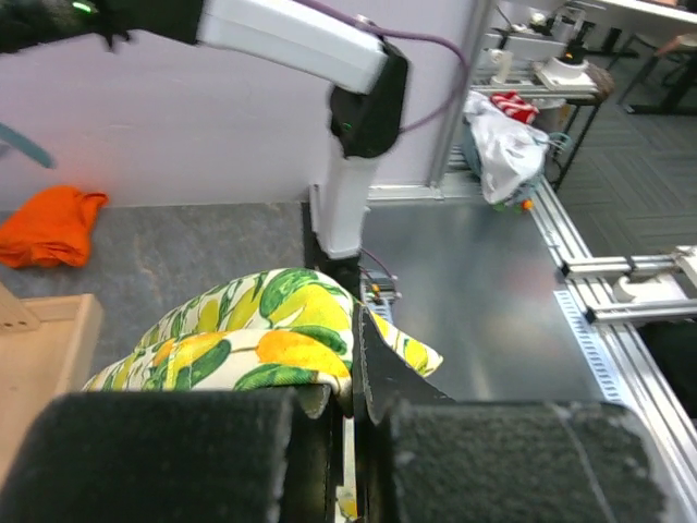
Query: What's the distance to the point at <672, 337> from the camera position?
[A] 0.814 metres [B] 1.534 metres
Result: A
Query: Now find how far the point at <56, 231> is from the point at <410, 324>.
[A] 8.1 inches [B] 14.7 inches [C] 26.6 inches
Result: C
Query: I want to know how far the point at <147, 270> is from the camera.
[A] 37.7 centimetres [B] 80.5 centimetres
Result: B
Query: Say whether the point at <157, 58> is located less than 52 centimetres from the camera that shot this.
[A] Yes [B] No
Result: B
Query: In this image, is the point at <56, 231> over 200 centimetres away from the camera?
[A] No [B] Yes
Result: A
